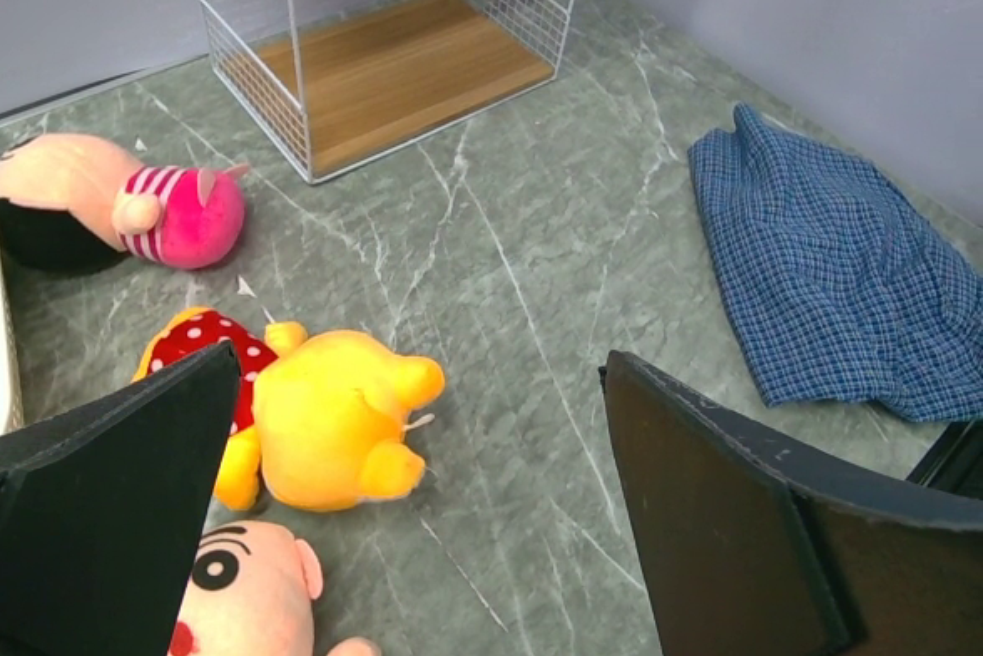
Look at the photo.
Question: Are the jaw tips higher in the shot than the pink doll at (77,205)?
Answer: no

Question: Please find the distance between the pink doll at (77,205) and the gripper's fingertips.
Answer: 39.7 centimetres

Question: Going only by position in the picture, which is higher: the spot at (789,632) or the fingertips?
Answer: the fingertips

